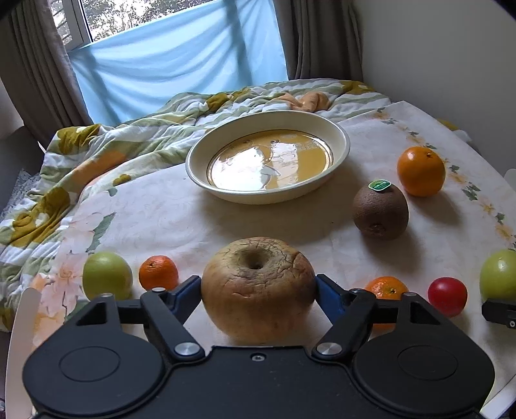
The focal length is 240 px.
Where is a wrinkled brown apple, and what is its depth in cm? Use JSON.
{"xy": [258, 282], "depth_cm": 11.9}
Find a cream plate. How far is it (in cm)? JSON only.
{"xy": [206, 157], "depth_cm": 30.7}
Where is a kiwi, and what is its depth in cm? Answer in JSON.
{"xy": [380, 214], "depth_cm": 17.1}
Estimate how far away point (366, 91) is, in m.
0.88
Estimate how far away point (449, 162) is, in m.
0.25
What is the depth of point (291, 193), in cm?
21.7
